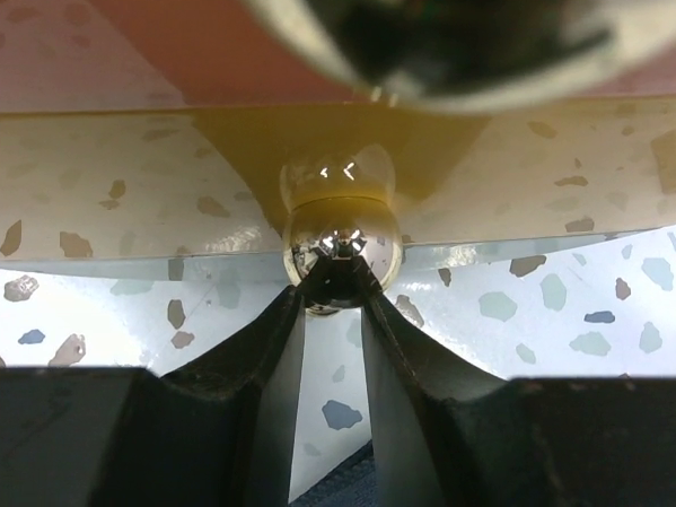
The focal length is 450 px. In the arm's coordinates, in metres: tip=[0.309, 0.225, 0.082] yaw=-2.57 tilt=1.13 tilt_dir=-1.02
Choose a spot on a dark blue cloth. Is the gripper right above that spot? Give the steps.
Dark blue cloth: pixel (350, 484)
Spot straight below the gripper: (326, 315)
Offset right in the picture ≈ 0.010 m
Offset up in the picture ≈ -0.073 m
Picture right, in the arm's axes = (cos(yaw), sin(yaw)) = (cos(-2.57), sin(-2.57)) = (-0.841, -0.541)
Picture up, in the arm's axes = (-sin(yaw), cos(yaw)) = (0.541, -0.841)
Move = offset right × picture right + offset up × picture up = 0.010 × (-0.841, -0.541) + (-0.073) × (0.541, -0.841) = (-0.048, 0.056) m
Goal = tip + move = (0.309, 0.225) + (-0.048, 0.056) = (0.261, 0.281) m
Distance to move = √((-0.048)² + 0.056²) = 0.074 m
Lined up (within 0.02 m)? 0.074 ≥ 0.02, so no
